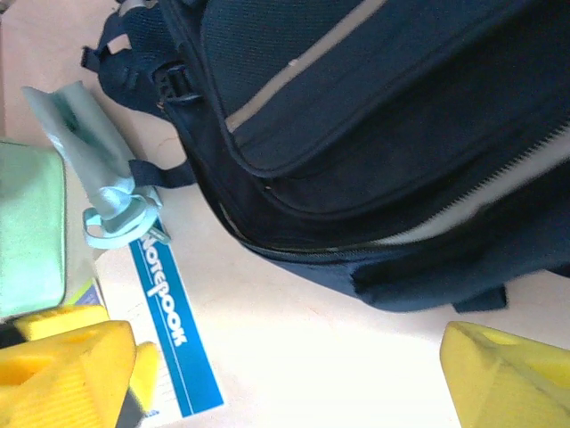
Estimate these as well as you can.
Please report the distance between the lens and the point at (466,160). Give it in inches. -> 5.6
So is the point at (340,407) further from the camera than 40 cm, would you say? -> No
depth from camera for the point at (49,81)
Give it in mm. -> 496
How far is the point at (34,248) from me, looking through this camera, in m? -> 0.436
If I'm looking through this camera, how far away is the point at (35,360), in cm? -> 7.1
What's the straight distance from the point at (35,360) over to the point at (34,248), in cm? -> 44.9
